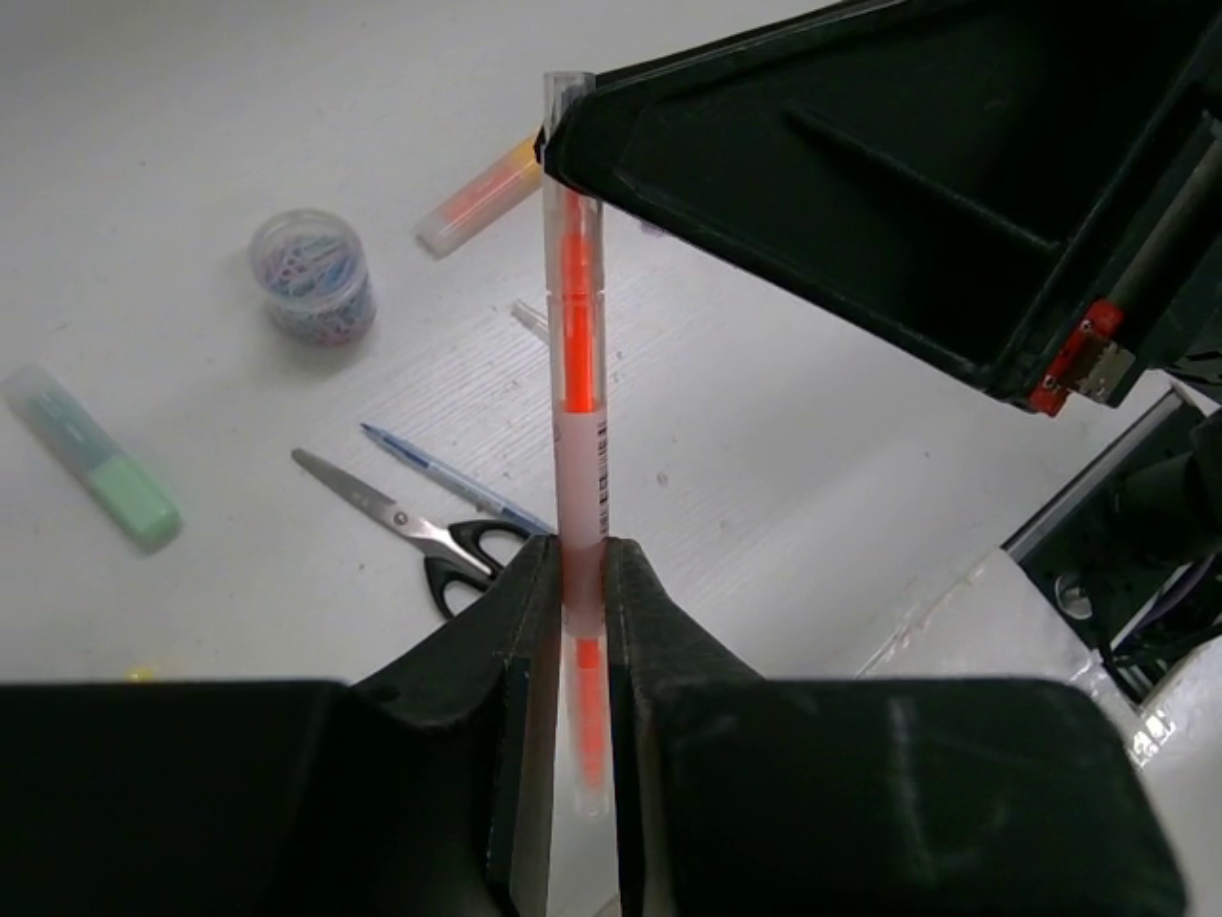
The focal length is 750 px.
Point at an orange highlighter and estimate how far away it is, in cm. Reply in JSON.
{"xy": [478, 199], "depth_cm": 46.5}
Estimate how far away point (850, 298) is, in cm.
12.0
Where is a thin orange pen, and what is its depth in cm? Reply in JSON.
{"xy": [581, 344], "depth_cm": 12.8}
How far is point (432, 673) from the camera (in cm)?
8.0
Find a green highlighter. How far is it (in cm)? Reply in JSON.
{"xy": [96, 459], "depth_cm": 38.0}
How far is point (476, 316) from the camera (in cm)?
45.6
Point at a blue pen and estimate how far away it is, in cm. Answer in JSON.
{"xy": [449, 482], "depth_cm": 42.3}
